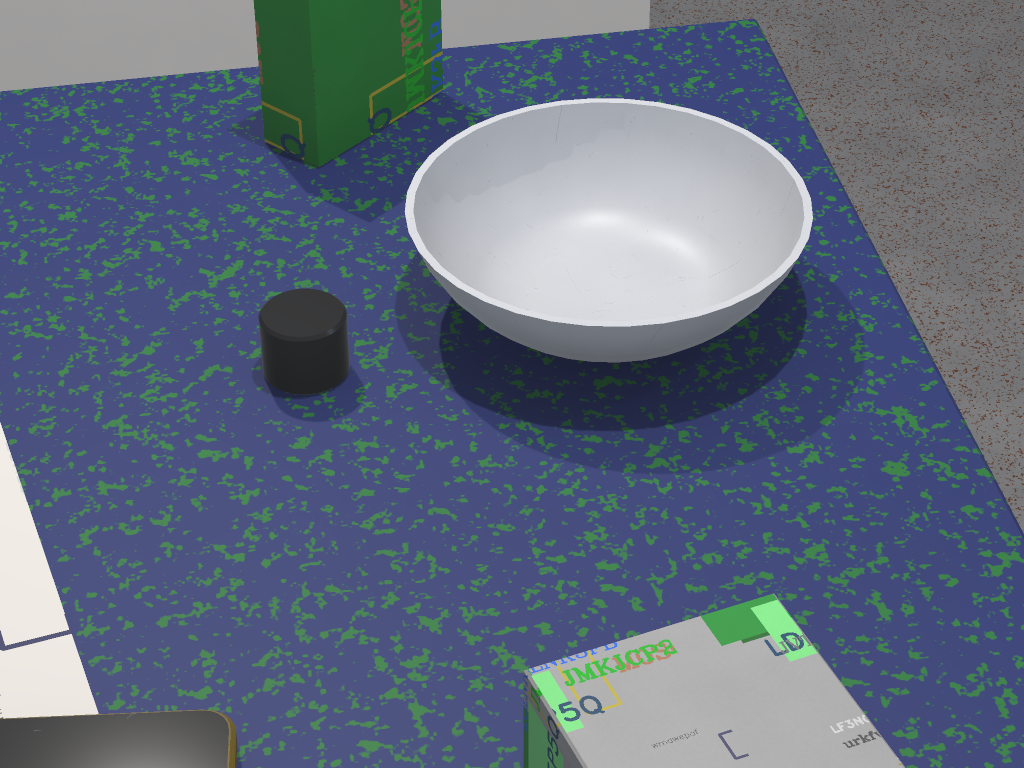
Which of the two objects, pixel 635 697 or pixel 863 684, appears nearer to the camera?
pixel 635 697

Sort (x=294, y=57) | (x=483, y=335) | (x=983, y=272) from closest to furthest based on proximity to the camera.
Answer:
(x=483, y=335), (x=294, y=57), (x=983, y=272)

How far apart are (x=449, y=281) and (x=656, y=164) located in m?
0.13

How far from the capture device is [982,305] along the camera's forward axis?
79.03 inches

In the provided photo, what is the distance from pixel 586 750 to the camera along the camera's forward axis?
633 mm

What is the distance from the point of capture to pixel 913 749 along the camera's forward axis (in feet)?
2.37

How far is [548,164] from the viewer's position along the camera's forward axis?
927 mm

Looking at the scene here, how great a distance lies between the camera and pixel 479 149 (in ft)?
3.00

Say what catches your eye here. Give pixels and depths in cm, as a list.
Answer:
- cylinder (304, 341): 84.0 cm

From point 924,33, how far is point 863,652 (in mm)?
1672

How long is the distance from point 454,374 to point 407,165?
135 millimetres

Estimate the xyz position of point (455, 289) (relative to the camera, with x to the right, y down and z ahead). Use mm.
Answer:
(-19, -32, 838)

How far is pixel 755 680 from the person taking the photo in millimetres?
653

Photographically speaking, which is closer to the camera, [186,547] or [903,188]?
[186,547]

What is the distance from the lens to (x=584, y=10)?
131.4 centimetres

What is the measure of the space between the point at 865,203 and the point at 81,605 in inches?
56.60

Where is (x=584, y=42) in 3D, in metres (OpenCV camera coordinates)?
(0.030, -0.144, 1.043)

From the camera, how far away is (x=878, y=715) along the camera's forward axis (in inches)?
28.90
